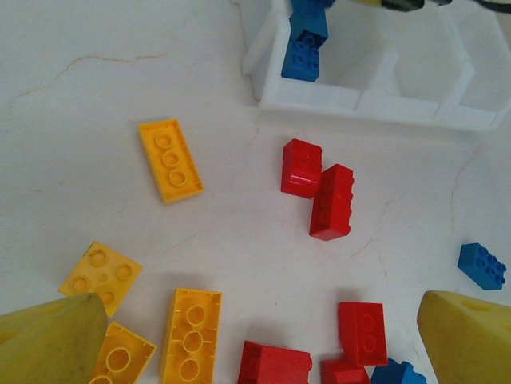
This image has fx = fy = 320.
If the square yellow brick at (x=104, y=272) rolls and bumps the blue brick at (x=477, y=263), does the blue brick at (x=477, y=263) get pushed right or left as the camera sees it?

right

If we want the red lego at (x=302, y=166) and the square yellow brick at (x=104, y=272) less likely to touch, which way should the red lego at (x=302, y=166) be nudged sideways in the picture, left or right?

right

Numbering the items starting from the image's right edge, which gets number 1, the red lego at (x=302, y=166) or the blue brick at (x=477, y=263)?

the blue brick

